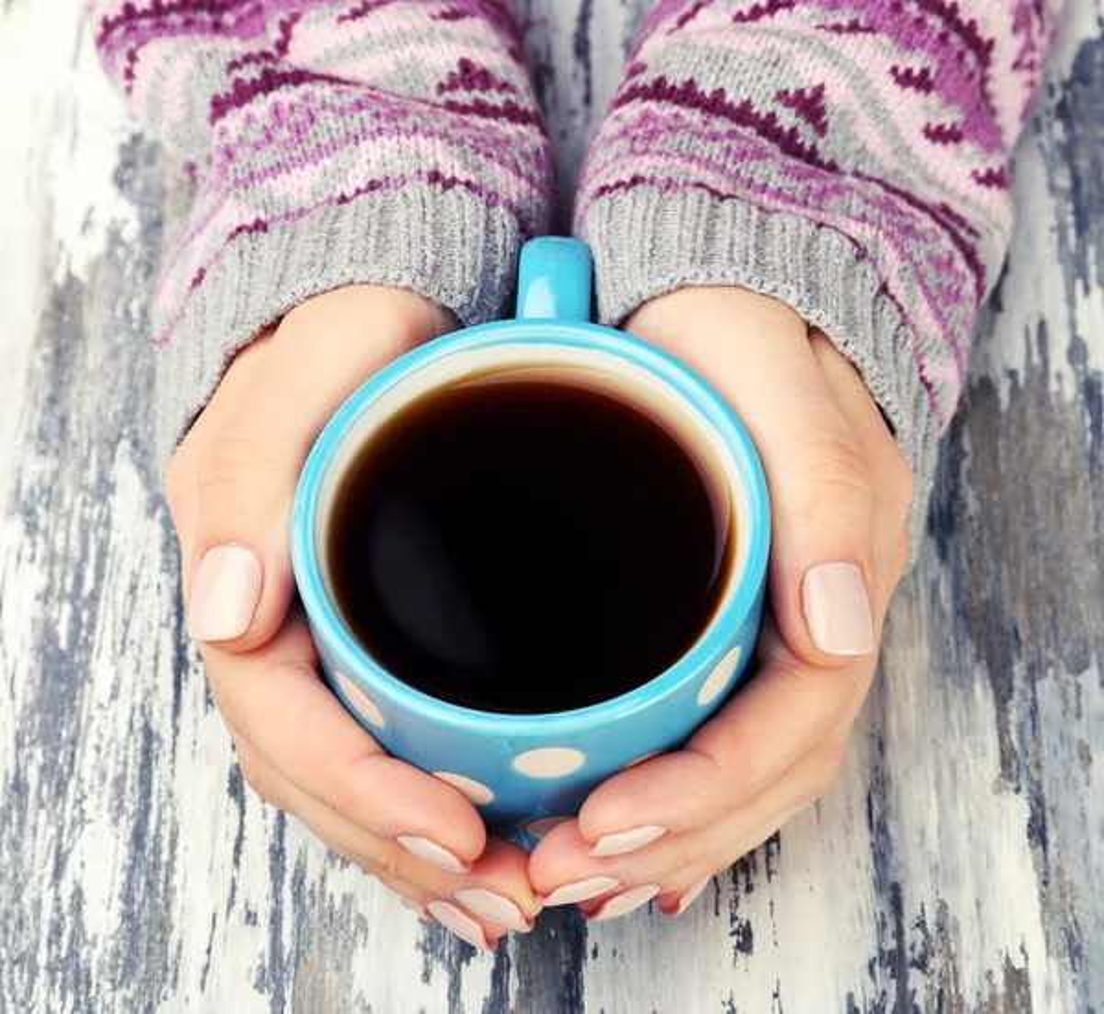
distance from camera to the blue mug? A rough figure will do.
It's 0.30 m away.
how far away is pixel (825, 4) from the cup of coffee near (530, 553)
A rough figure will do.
That's roughly 0.18 m.
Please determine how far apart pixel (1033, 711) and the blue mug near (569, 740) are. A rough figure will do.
I'd say 0.16 m.
